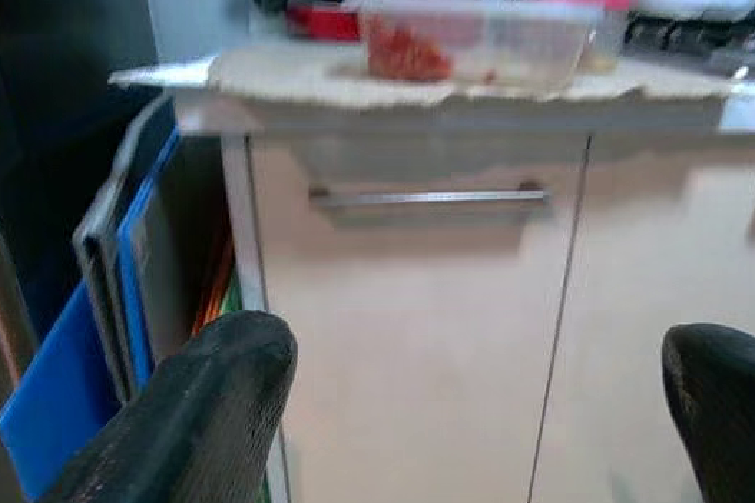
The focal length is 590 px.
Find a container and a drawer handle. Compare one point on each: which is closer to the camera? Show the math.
Container: pixel (423, 36), depth ~ 43.2 cm
Drawer handle: pixel (532, 194), depth ~ 51.8 cm
Comparison: 43.2 < 51.8
Closer: container
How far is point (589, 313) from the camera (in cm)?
61.7
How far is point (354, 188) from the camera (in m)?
0.50
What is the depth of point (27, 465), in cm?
36.4
